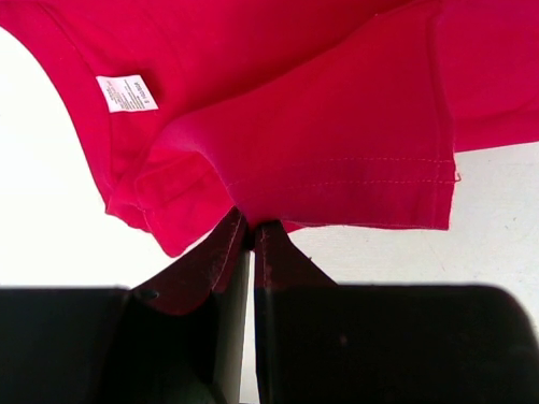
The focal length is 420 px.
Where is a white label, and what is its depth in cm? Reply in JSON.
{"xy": [127, 92], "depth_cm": 26.6}
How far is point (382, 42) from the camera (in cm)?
22.6
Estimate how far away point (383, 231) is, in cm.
31.6
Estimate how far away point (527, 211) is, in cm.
29.6
